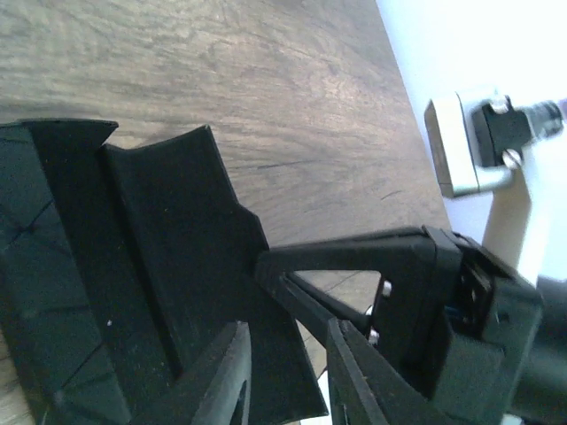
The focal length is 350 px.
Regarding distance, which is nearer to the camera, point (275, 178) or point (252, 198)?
point (252, 198)

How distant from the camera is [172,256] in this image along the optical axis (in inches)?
6.44

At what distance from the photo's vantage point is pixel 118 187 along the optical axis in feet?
0.504

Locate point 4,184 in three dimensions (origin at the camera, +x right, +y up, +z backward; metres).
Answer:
(-0.088, 0.010, -0.107)

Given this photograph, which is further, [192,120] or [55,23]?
[192,120]

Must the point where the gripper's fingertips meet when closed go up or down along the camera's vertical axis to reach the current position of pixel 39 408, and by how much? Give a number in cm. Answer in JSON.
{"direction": "down", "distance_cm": 2.6}

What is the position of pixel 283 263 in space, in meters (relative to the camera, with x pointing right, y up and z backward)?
(-0.001, -0.022, -0.158)

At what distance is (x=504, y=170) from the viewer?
126 millimetres

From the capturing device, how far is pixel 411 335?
130 mm

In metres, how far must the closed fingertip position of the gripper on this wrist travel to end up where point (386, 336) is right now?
0.061

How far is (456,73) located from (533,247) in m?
0.532

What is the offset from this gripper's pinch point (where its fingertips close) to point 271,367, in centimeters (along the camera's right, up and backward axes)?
(-0.8, -3.8, -7.0)

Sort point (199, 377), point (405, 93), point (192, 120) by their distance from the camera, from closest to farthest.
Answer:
1. point (199, 377)
2. point (192, 120)
3. point (405, 93)

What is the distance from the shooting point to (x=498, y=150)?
12.4cm

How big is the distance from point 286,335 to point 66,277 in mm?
96

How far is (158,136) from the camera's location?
189mm

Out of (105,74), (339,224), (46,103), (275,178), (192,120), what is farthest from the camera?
(339,224)

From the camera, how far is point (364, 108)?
1.379ft

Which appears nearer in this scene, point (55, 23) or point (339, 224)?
point (55, 23)

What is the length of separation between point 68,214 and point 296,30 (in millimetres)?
287

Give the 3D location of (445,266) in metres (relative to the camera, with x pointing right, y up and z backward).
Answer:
(0.058, -0.019, -0.127)

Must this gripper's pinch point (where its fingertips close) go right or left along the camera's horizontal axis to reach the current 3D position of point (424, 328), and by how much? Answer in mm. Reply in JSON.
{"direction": "right", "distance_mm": 51}

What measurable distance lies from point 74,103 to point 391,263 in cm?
15.7

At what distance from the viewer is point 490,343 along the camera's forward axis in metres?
0.107

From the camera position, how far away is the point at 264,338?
0.165 metres

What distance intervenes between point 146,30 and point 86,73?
55 mm

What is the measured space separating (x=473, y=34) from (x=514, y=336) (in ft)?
1.944
